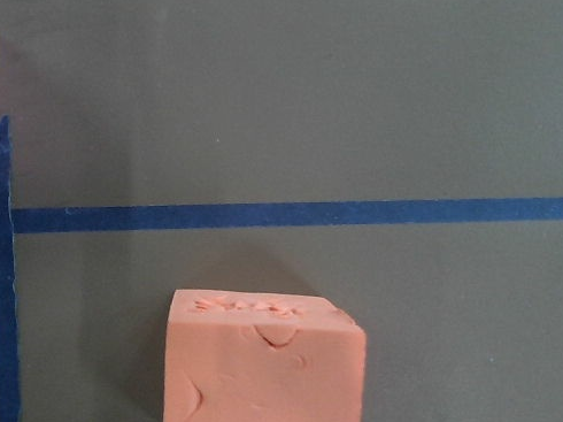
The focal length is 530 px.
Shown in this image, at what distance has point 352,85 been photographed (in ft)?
0.736

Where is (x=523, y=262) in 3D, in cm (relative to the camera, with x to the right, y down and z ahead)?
(10.5, 2.3, 23.8)

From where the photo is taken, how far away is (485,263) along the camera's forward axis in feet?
0.773

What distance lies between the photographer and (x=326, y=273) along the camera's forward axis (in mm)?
225

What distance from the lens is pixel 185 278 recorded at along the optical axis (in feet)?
0.708

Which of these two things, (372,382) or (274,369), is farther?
(372,382)

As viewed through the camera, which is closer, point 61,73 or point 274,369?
point 274,369

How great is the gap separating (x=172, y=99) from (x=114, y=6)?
0.043 metres

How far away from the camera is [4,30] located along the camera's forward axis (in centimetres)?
20.2

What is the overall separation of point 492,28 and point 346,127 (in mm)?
75

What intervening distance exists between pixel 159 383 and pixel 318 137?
121 mm

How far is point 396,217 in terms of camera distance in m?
0.229

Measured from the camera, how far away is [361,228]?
0.227 m

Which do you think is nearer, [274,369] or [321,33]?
[274,369]

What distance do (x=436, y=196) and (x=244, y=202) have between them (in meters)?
0.082

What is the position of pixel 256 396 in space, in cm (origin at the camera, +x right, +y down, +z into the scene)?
(-0.7, 5.6, 16.1)

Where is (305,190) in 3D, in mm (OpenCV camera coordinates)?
(10, -9, 223)

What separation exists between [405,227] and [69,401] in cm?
15.6

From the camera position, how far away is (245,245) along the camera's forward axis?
21.9cm

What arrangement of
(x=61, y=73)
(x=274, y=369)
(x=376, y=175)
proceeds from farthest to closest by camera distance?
1. (x=376, y=175)
2. (x=61, y=73)
3. (x=274, y=369)

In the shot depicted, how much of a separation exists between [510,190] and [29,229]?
20.1 cm

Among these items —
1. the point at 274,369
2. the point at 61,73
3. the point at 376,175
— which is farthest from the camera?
the point at 376,175

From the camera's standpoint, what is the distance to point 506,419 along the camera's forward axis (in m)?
0.240
